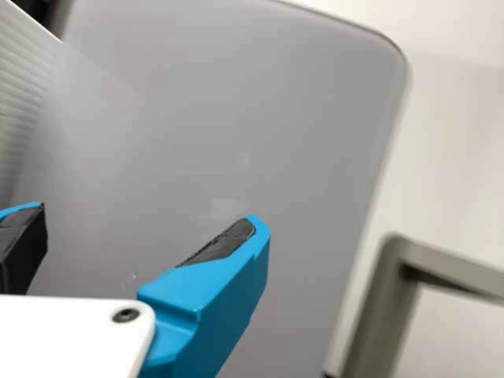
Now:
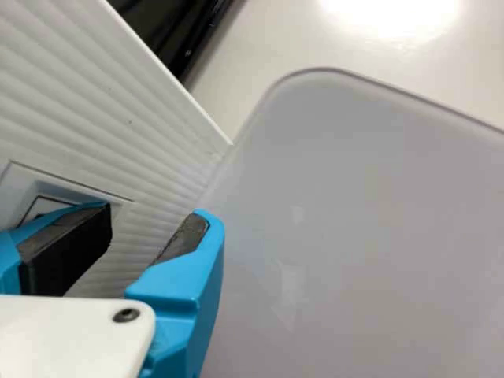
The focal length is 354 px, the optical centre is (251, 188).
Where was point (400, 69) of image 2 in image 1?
out of view
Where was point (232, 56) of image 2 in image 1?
out of view
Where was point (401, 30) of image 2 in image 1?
out of view
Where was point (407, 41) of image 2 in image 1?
out of view
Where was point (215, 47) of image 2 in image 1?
out of view
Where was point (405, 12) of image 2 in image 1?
out of view
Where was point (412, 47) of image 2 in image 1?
out of view
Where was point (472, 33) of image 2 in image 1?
out of view
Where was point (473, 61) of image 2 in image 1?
out of view
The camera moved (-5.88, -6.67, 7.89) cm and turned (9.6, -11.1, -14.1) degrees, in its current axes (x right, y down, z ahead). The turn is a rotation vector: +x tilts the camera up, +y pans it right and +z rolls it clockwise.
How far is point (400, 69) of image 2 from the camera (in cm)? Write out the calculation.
In image 1: out of view, so can't triangulate
Depth ~ 61.8 cm
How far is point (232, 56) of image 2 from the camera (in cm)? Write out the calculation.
In image 1: out of view, so can't triangulate
Depth ~ 71.2 cm
